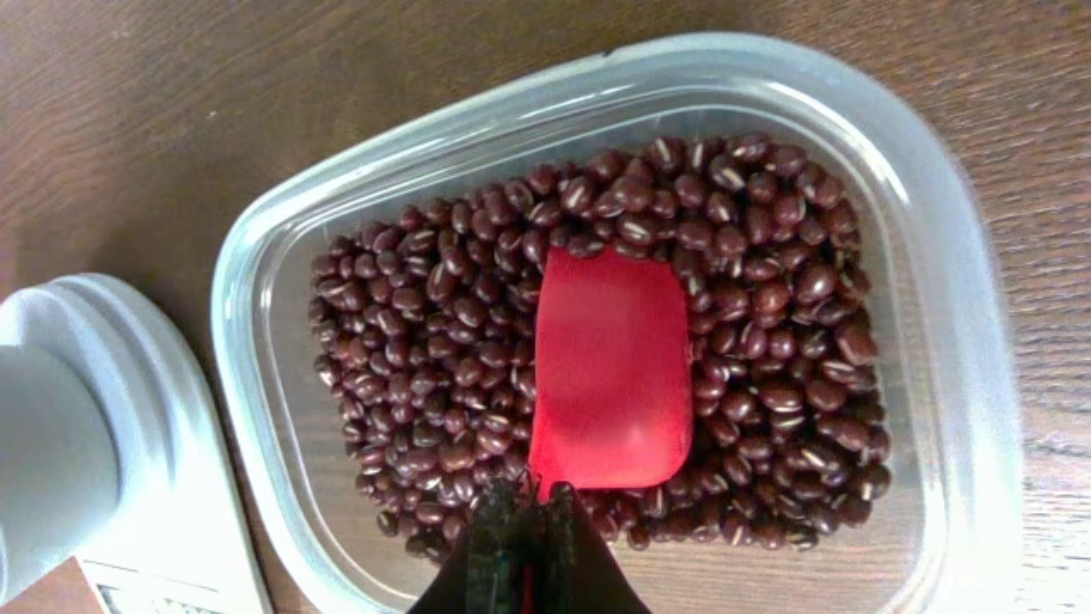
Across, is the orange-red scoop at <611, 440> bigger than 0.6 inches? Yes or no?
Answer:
yes
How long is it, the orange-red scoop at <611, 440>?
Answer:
About 1.9 inches, I think.
